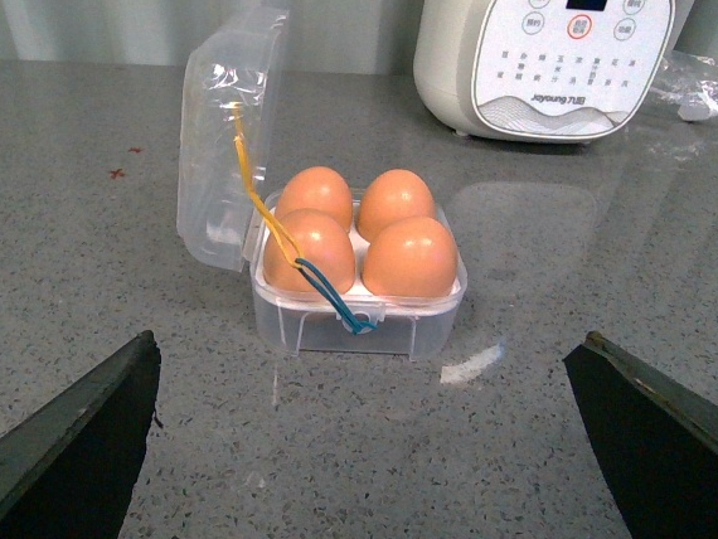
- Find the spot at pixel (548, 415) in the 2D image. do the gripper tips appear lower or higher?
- higher
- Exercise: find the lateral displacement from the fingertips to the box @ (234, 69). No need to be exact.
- 0.04 m left
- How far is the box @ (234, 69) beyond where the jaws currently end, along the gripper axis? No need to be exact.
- approximately 0.09 m
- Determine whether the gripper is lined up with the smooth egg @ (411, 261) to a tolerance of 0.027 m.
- nope
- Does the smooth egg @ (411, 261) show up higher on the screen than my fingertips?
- yep
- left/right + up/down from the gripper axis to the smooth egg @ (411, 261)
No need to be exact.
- 0.03 m right, 0.04 m down
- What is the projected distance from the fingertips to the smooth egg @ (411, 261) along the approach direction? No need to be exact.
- approximately 0.10 m
